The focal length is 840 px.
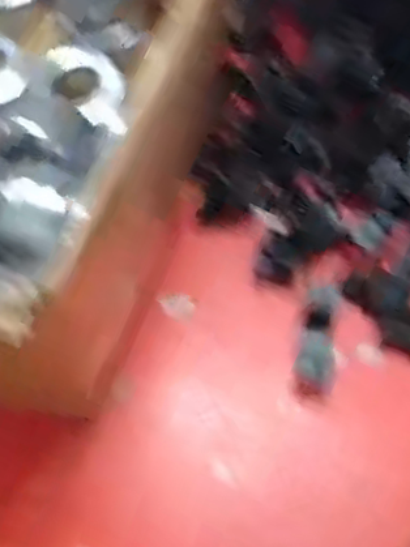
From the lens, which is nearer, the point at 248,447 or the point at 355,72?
the point at 248,447

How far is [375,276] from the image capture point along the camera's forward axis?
0.527 meters

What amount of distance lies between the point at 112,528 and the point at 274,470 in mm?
103

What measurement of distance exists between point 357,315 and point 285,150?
0.384 feet

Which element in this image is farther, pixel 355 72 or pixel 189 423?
pixel 355 72

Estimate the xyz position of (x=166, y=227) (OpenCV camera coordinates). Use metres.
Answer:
(-0.025, -0.029, 0.542)

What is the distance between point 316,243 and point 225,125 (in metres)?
0.098

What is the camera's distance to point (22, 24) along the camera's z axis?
591mm

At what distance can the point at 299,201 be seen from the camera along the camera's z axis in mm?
543

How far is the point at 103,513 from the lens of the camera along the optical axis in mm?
496

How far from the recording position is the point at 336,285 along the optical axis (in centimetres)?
52.5

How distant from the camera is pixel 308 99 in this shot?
55.8cm

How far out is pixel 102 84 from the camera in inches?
21.65

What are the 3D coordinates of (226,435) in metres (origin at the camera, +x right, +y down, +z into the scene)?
(0.013, 0.097, 0.500)

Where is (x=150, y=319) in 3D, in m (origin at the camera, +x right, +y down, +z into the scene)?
(-0.034, 0.029, 0.525)

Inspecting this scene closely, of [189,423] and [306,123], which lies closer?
[189,423]

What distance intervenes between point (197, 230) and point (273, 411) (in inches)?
4.98

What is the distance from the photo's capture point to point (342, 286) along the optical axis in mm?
525

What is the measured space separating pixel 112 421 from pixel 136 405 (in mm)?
17

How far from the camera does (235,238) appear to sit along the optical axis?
21.36 inches

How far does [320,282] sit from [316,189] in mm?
61
